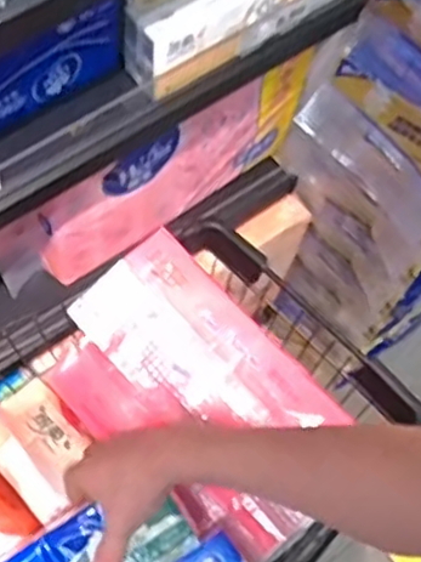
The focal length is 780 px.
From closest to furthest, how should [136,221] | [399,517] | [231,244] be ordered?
[399,517]
[231,244]
[136,221]

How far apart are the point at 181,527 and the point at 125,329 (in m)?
0.170

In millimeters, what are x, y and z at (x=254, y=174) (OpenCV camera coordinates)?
(61, -153, 1179)

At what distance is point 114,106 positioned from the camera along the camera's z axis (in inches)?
30.19

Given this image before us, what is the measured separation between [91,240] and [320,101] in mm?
327

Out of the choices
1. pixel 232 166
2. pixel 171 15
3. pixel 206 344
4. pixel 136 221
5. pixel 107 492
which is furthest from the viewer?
pixel 232 166

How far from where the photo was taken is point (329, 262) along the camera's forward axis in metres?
1.264

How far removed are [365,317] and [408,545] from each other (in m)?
0.843

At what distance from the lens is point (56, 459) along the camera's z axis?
0.705 meters

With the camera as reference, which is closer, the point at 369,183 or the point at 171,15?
the point at 171,15

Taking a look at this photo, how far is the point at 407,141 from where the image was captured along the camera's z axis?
37.71 inches

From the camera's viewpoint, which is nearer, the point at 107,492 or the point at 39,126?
the point at 107,492

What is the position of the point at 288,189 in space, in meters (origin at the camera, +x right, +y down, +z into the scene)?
(0.111, -0.130, 1.184)

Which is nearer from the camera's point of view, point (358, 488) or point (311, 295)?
point (358, 488)

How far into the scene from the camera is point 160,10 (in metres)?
0.718

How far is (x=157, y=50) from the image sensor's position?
2.380ft

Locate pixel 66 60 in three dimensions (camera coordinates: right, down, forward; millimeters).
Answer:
(-133, -200, 722)

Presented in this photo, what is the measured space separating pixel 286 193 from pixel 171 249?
545 millimetres

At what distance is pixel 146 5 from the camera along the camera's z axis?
2.349 ft

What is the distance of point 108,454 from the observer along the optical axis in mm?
572

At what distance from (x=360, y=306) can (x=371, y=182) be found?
1.032ft

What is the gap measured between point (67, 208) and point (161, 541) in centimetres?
42.4

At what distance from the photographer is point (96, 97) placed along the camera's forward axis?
0.783 metres
